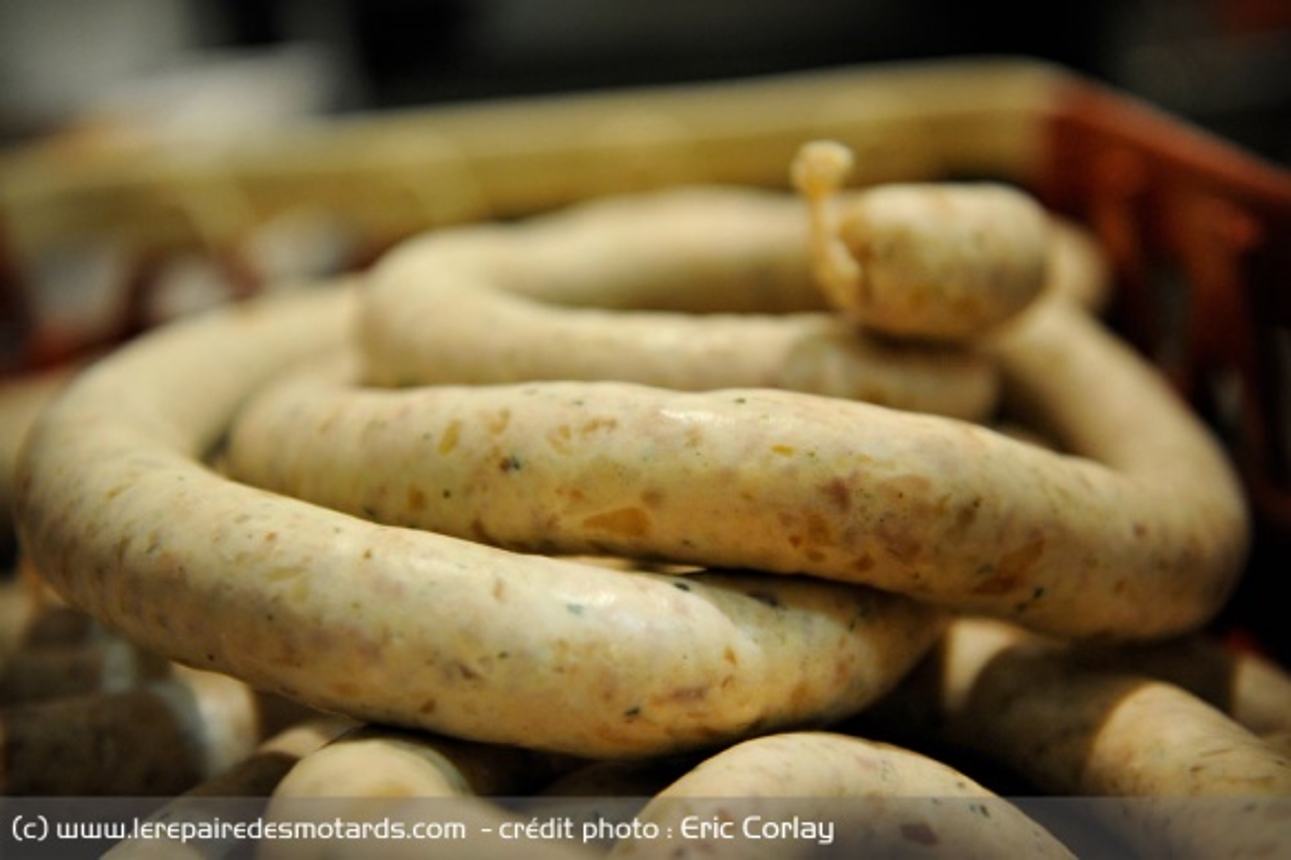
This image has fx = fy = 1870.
**Question:** narrower than 4.8 centimetres, the sausage link at column 803, row 480?
**Answer:** Yes

**Question:** If I'm looking through this camera, how far away is the sausage link at column 803, row 480?
**Answer:** 32.1 centimetres

